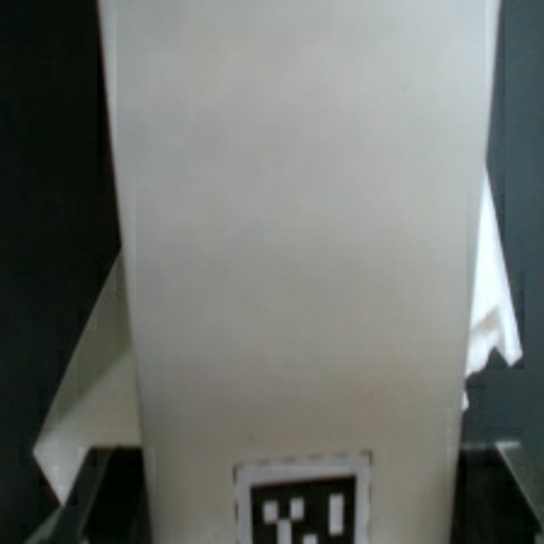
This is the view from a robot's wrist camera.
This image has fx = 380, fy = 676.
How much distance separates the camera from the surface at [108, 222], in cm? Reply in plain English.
About 22.3 cm from the camera.

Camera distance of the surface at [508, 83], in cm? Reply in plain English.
It's roughly 23.0 cm from the lens.

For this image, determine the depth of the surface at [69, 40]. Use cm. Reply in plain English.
I'd say 20.3 cm.

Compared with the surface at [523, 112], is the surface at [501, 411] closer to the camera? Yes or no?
no

